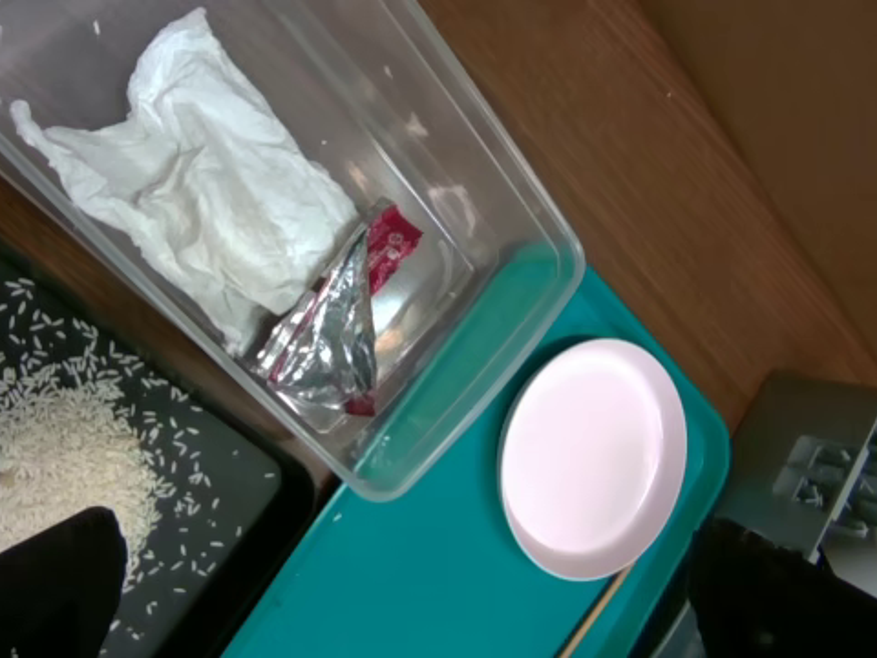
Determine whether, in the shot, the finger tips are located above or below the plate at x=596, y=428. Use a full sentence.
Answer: In the shot, the finger tips are below the plate at x=596, y=428.
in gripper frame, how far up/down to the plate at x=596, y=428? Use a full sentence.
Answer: The up/down offset of the plate at x=596, y=428 from the tool axis, in gripper coordinates, is 0.207 m down.
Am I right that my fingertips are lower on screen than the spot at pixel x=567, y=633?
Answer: No.
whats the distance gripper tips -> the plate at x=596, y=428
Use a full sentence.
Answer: The straight-line distance between the gripper tips and the plate is 0.411 m.
